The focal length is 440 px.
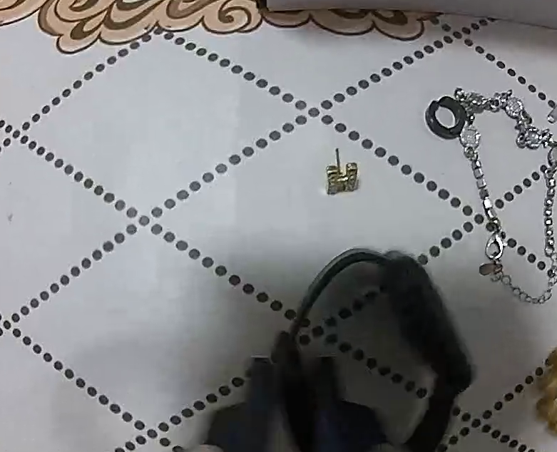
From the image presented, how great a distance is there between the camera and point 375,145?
134 mm

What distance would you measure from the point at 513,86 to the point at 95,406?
0.182 metres

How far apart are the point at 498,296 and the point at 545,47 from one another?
0.100 metres

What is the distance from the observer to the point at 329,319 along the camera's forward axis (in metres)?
0.128

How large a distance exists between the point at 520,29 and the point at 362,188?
9.5cm

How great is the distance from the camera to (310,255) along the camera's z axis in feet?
0.428

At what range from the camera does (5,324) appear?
5.04 inches

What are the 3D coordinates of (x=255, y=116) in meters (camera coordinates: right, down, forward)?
(-0.007, -0.035, 0.136)

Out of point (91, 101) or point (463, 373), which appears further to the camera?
point (91, 101)

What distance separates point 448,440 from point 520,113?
0.378 feet

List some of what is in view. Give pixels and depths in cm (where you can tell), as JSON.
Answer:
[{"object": "black band bracelet", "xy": [421, 314]}, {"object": "thin silver chain", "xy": [513, 171]}, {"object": "white patterned cloth", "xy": [70, 198], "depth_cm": 13.3}]

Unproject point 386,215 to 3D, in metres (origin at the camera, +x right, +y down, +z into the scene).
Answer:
(0.033, -0.003, 0.132)

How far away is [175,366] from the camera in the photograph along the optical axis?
0.416 feet

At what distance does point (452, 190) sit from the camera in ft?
0.434

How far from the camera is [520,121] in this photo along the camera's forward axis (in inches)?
5.25

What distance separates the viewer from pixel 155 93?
13.7 cm
